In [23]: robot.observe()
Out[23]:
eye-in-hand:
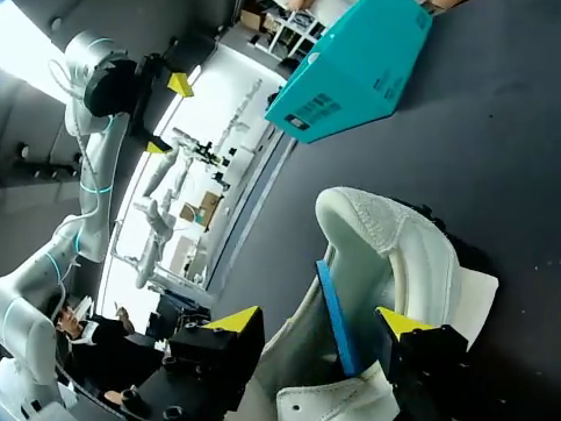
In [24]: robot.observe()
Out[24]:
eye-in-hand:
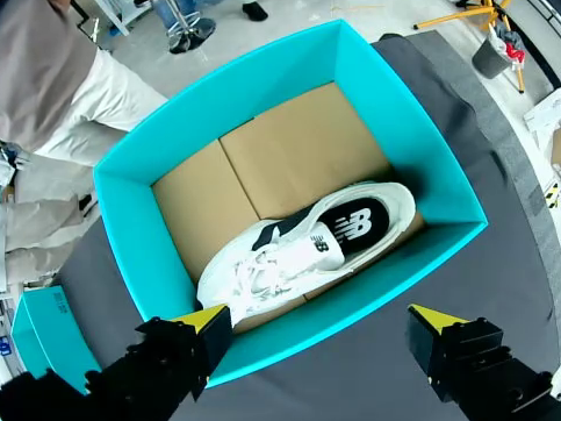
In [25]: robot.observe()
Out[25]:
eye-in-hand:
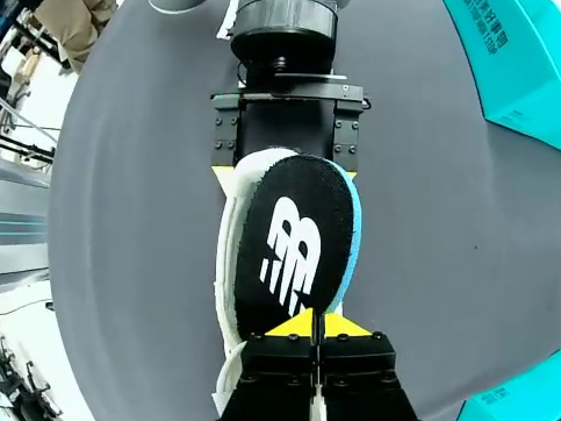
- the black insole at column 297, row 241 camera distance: 12 cm
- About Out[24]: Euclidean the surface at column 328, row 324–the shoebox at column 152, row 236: 27 cm
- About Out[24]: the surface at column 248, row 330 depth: 34 cm
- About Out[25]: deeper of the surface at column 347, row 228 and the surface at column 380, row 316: the surface at column 380, row 316
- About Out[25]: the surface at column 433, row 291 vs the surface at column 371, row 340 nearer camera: the surface at column 371, row 340
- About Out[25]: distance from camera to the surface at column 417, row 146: 23 cm
